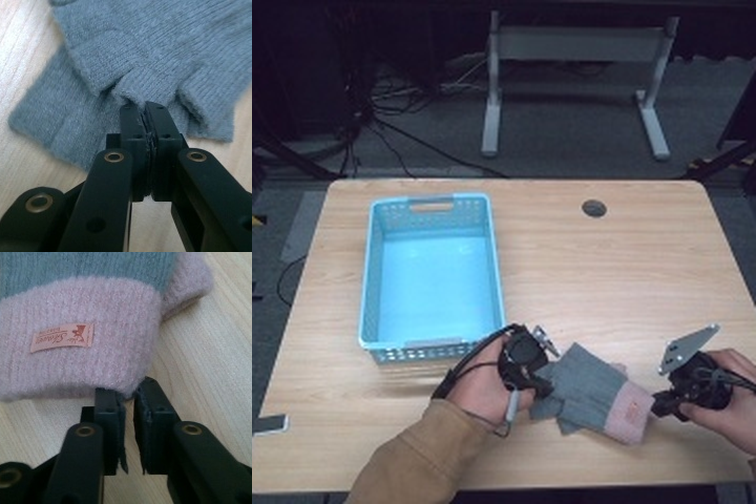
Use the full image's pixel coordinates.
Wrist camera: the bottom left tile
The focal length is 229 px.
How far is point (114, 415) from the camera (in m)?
0.07
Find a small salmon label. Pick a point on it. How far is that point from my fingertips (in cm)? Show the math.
Where the fingertips would meet: pixel (123, 391), depth ≈ 11.2 cm
Small salmon label: pixel (62, 337), depth ≈ 10.3 cm
Forward = object depth - fingertip depth = 10.3 - 11.2 = -0.9 cm
Right of the fingertips ≈ -2.8 cm
Down from the fingertips ≈ -2.5 cm
Total distance = √(forward² + right² + down²) = √((-0.9)² + (-2.8)² + (-2.5)²) = 3.9 cm
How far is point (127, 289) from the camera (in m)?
0.10
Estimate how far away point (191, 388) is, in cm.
12.6
